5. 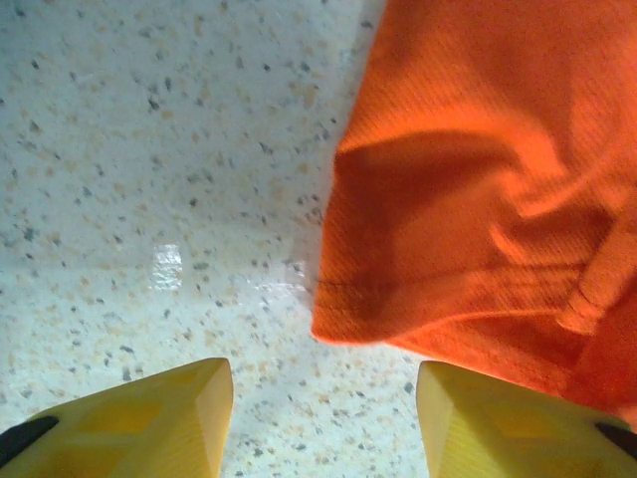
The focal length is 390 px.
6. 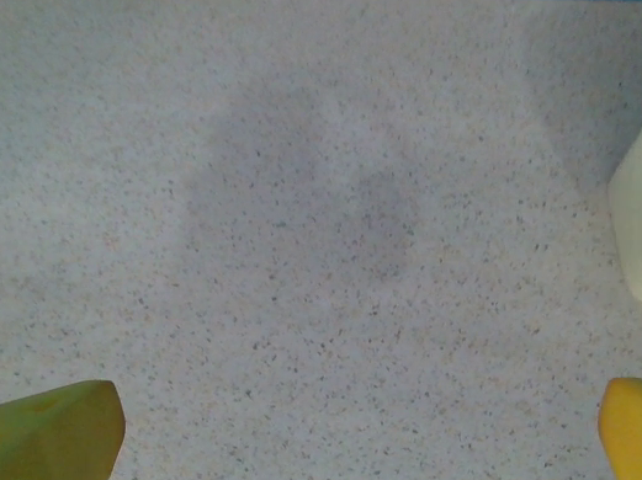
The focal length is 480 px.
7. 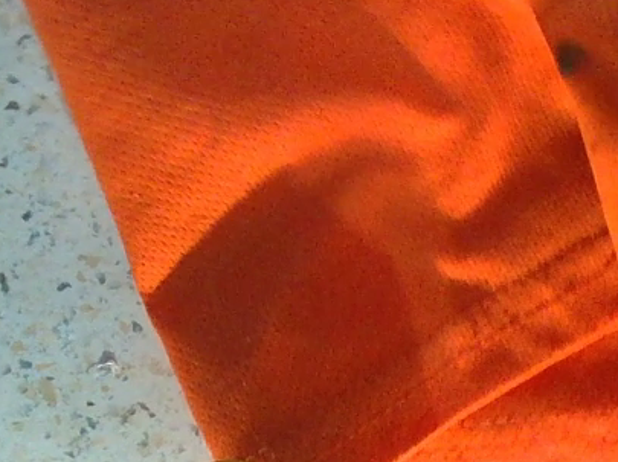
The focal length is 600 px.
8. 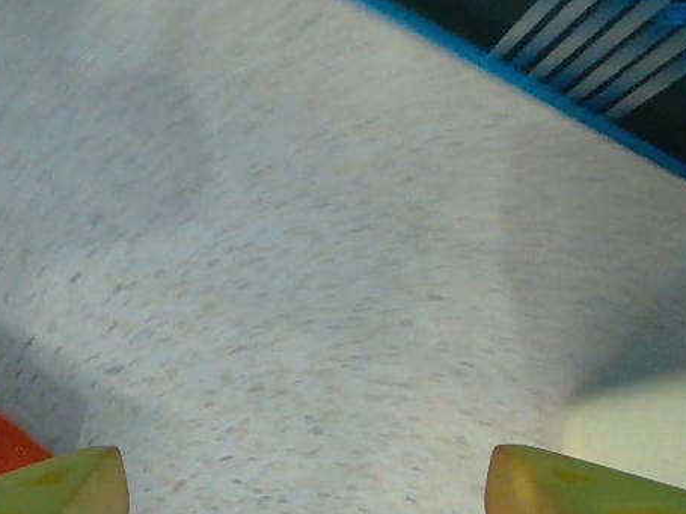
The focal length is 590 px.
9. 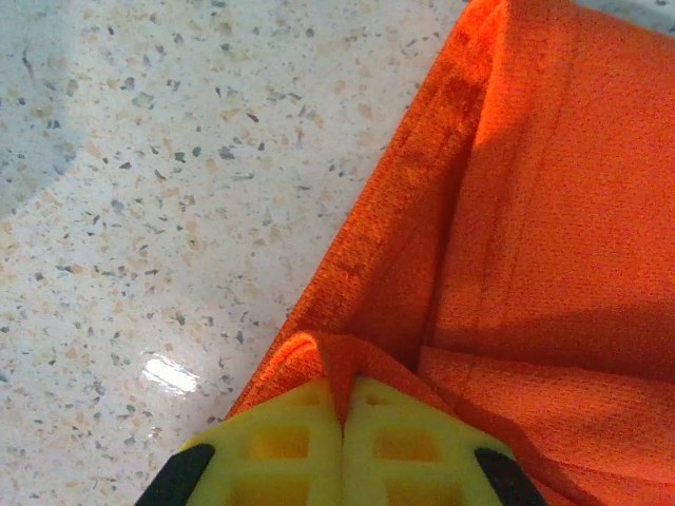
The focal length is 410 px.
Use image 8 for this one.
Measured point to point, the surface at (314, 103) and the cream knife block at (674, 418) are 252 mm apart.
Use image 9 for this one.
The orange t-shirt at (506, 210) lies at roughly 98 mm from the camera.
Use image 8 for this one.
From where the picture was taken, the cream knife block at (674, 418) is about 289 mm away.
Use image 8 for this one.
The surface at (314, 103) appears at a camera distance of 358 mm.
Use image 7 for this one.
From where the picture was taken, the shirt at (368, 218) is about 115 mm away.
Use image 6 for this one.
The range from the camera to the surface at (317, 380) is 329 mm.
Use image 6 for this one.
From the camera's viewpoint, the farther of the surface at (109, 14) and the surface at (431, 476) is the surface at (109, 14).
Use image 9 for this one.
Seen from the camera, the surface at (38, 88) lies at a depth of 105 mm.
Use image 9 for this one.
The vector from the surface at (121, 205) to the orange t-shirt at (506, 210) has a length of 99 mm.
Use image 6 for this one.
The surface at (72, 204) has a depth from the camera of 421 mm.
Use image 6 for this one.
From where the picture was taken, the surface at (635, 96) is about 395 mm away.
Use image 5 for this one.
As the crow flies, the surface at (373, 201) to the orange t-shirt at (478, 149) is 34 mm.
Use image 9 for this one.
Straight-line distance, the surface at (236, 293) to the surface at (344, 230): 35 mm.
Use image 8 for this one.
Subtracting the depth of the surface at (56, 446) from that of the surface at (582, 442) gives 97 mm.
